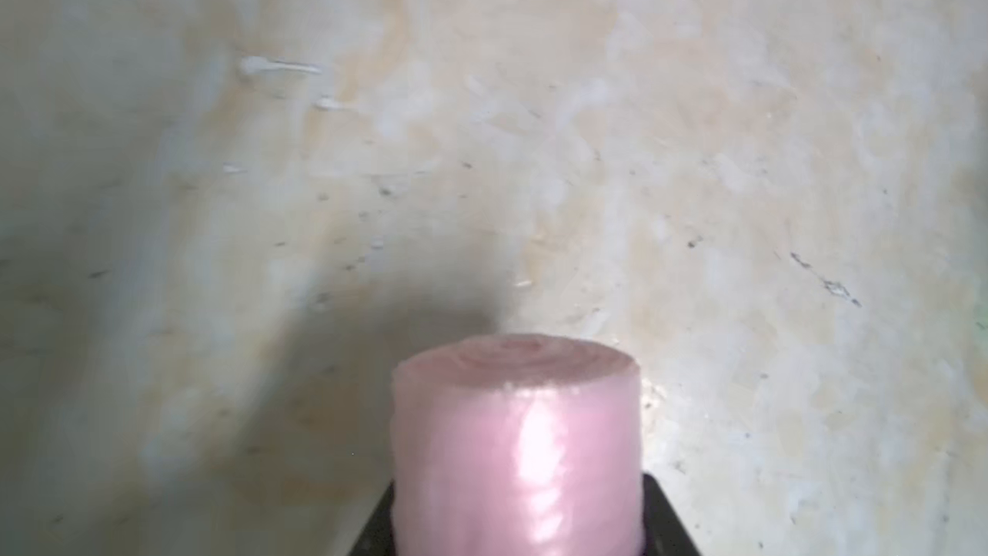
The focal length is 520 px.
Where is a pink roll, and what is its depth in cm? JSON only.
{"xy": [517, 420], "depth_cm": 6.6}
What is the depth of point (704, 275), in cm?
15.9
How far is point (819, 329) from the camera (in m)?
0.163
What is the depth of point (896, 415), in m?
0.162
